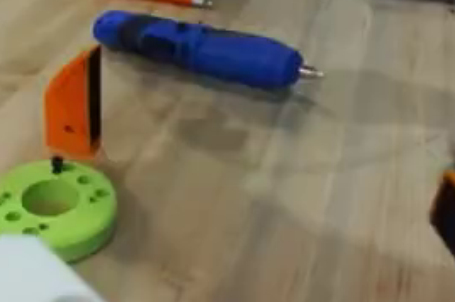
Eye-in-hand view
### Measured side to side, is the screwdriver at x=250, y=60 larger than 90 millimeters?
no

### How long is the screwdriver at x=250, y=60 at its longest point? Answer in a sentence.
I'd guess 222 millimeters.

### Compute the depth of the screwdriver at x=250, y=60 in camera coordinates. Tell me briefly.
Estimated at 551 millimeters.

